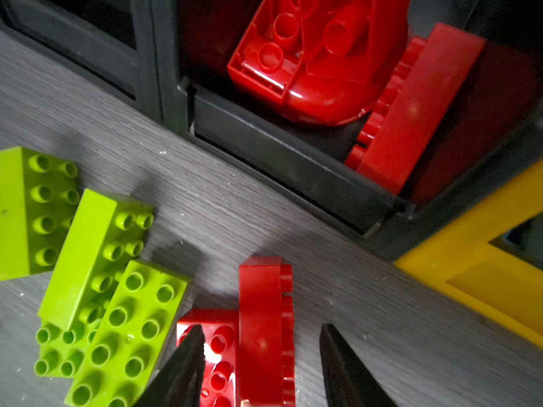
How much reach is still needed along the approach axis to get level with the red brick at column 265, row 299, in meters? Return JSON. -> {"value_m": 0.011}
